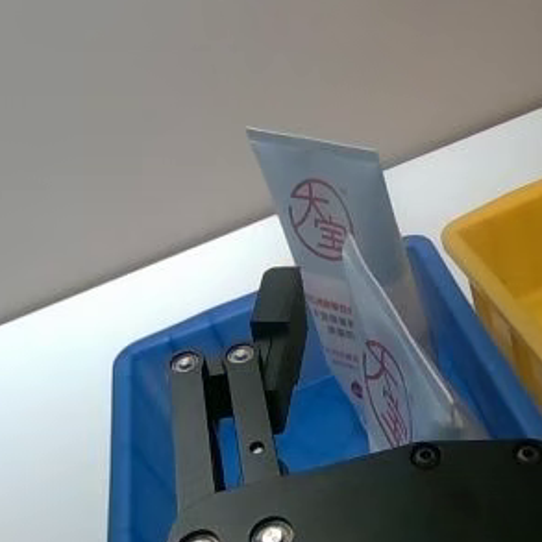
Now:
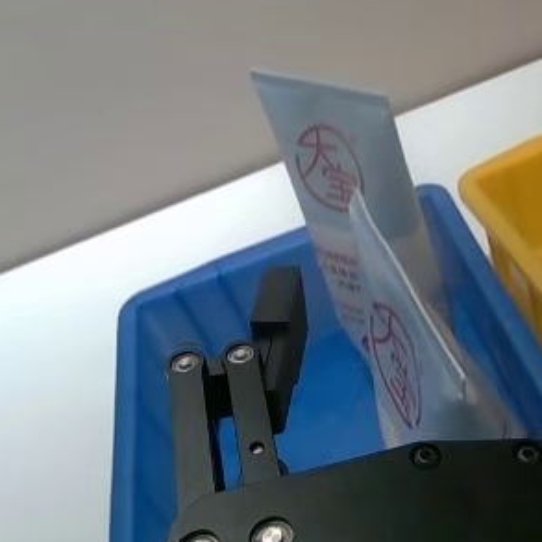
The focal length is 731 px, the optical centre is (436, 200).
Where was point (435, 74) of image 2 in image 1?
[418, 132]
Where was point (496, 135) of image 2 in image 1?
[477, 189]
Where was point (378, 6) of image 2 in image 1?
[363, 68]
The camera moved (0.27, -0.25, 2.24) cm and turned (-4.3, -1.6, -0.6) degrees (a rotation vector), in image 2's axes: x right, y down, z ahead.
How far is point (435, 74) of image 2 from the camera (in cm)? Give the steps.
Match in image 1: (418, 132)
Lens distortion: small
Corrected for the turn = (418, 132) rotated by (4.3, 1.6, 0.6) degrees = (439, 76)
Shift in x = 439 − 435 = 4 px, too small to triangulate
Estimated depth ≈ 59.6 cm
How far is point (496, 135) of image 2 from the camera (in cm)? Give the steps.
Match in image 1: (477, 189)
Lens distortion: small
Corrected for the turn = (477, 189) rotated by (4.3, 1.6, 0.6) degrees = (498, 134)
Shift in x = 498 − 496 = 2 px, too small to triangulate
Estimated depth ≈ 54.1 cm
